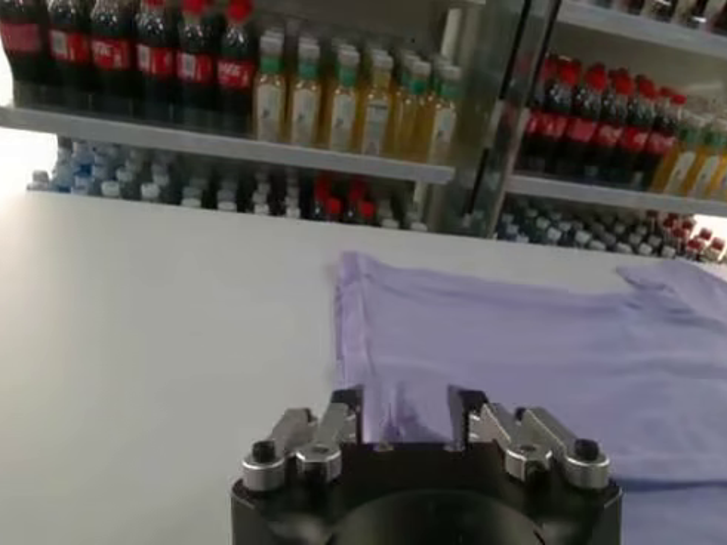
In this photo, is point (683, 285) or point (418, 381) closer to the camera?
point (418, 381)

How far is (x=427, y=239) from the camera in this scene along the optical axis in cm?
52.8

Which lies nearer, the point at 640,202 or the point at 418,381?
the point at 418,381

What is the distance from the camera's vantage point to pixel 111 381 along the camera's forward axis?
28.3cm

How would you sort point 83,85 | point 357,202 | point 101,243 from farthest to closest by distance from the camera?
1. point 357,202
2. point 83,85
3. point 101,243

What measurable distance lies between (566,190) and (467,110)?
1.012 ft

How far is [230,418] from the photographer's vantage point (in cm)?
27.4

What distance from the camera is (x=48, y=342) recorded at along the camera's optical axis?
30.2 cm

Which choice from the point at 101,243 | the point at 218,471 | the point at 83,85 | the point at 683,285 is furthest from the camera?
the point at 83,85

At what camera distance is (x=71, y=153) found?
1.14 metres

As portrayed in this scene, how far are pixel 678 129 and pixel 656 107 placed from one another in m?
0.10

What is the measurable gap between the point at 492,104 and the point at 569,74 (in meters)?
0.25

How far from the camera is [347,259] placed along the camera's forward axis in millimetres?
445

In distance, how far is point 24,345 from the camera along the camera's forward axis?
0.30 metres

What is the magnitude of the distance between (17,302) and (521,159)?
1.01 m

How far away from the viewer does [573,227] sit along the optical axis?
1311 millimetres

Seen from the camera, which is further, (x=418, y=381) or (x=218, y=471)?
(x=418, y=381)

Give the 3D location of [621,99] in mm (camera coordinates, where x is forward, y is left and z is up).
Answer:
(1068, -573, 383)

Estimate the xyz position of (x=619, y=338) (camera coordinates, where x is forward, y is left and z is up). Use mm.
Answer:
(419, -225, -58)

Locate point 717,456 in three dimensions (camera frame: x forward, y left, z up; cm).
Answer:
(30.6, -23.1, -12.0)

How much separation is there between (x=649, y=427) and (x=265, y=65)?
2.866ft

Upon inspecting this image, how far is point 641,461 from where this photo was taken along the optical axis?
0.949 ft

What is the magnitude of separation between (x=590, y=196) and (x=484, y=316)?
0.87 meters
